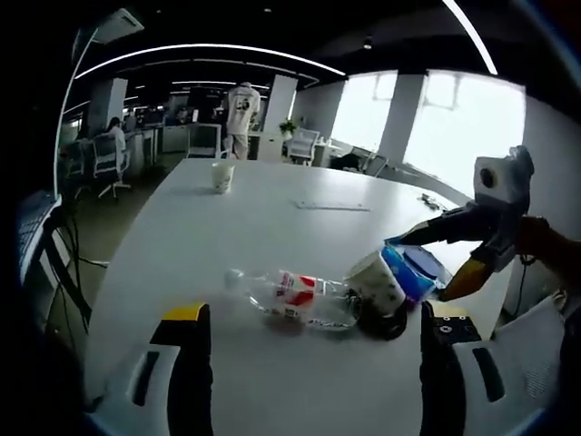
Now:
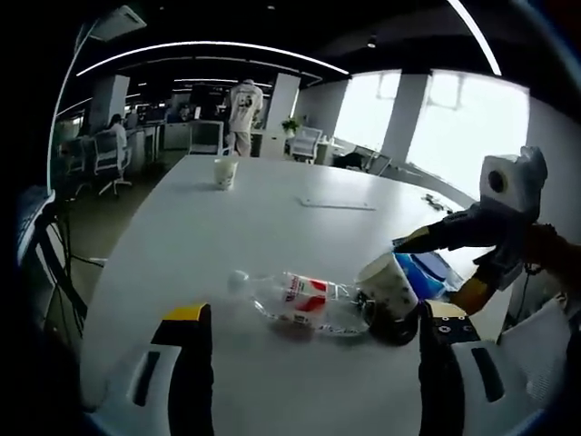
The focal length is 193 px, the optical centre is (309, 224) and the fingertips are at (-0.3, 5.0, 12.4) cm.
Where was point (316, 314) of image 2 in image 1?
[305, 308]
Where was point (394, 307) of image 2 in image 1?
[381, 303]
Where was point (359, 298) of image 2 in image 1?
[346, 294]
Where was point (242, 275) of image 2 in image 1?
[236, 273]
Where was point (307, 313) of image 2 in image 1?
[296, 307]
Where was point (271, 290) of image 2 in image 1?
[264, 286]
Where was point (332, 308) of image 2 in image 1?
[321, 303]
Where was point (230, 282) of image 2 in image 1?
[225, 279]
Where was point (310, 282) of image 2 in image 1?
[300, 278]
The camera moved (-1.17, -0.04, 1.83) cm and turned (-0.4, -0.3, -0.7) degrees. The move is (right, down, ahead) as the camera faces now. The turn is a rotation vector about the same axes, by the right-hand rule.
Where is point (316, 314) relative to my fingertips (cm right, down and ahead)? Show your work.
Same point in image 1: (305, 308)
Lens distortion: small
Corrected for the turn = (305, 308) rotated by (0.4, 0.3, 0.7) degrees = (305, 306)
Parallax in x = 305 − 316 = -11 px
Pixels from centre = 305 − 309 = -4 px
Depth = (focal length × move right − pixels from centre × move ahead) ÷ parallax = (193 × (-1.17) − (-4) × 1.83) ÷ (-11) = (-225.81 − (-7.32)) ÷ (-11) = -218.49 ÷ (-11) = 19.9 cm
Right of the camera ≈ 0.7 cm
Down from the camera ≈ 10.1 cm
From the fingertips = (right, down, depth) − fingertips = (0.7, 10.1, 19.9) − (-0.3, 5.0, 12.4) = (1.0, 5.1, 7.5) cm
Between the fingers? no
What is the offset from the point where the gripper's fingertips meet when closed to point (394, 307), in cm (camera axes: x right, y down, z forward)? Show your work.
Same point in image 1: (381, 303)
Lens distortion: too large to triangulate
Estimated depth ≈ 21.8 cm
Right of the camera ≈ 11.1 cm
Down from the camera ≈ 10.9 cm
From the fingertips = (right, down, depth) − fingertips = (11.1, 10.9, 21.8) − (-0.3, 5.0, 12.4) = (11.4, 5.9, 9.4) cm
Between the fingers? no
